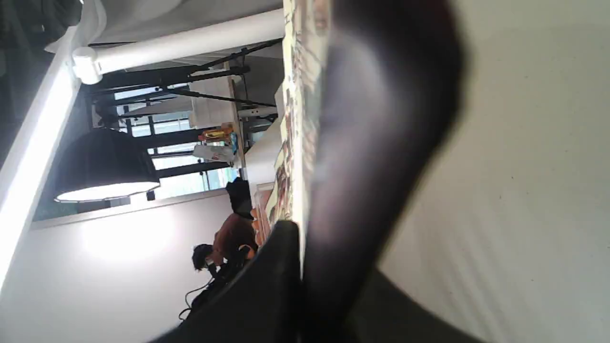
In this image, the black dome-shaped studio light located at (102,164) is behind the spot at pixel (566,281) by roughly 2.90m.
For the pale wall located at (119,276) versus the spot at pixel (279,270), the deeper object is the pale wall located at (119,276).
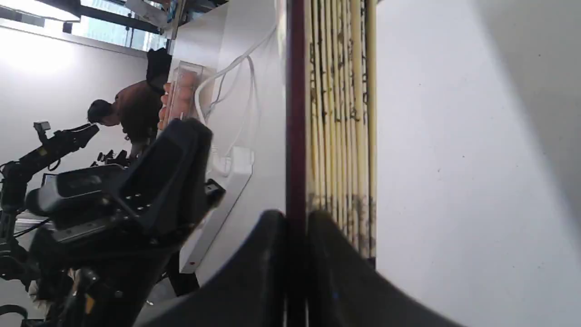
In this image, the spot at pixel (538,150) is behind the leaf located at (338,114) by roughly 0.11m.
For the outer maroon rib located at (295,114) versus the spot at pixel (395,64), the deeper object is the spot at pixel (395,64).
